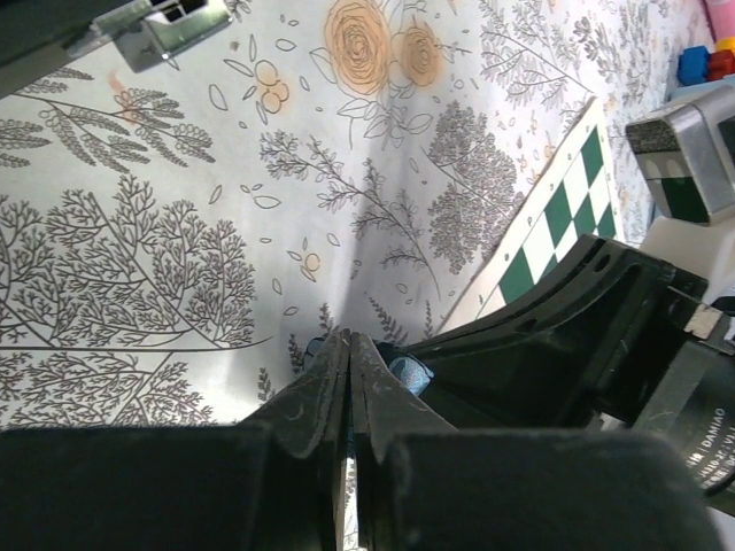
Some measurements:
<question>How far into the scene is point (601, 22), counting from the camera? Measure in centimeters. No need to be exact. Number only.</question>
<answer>39</answer>
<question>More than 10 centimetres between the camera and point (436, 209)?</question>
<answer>Yes</answer>
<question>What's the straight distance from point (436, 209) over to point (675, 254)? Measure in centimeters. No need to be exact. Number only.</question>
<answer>11</answer>
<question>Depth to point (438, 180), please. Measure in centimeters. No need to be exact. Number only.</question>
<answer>25</answer>
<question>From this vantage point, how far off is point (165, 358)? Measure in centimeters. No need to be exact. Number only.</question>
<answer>16</answer>
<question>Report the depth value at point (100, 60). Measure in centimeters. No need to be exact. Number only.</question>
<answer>14</answer>
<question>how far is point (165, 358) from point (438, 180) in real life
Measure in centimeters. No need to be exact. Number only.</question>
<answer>16</answer>
